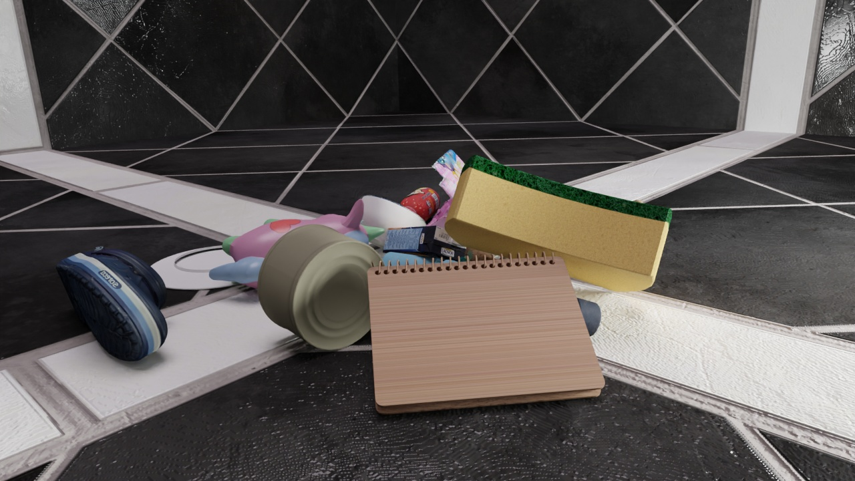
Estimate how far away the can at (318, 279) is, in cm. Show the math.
Endpoints: (320, 225), (320, 349)
True size ≈ 14.0 cm
Apparent size = 349 - 225 = 124 px
Focal length ≈ 610 px
Distance from the camera = focal length * true size / apparent size = 610 * 14.0 / 124 = 68.9 cm
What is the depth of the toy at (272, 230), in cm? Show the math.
Endpoints: (209, 274), (362, 215)
True size ≈ 23.2 cm
Apparent size = sqrt((362 - 209)^2 + (274 - 215)^2) = 164 px
Distance from the camera = focal length * true size / apparent size = 610 * 23.2 / 164 = 86.3 cm
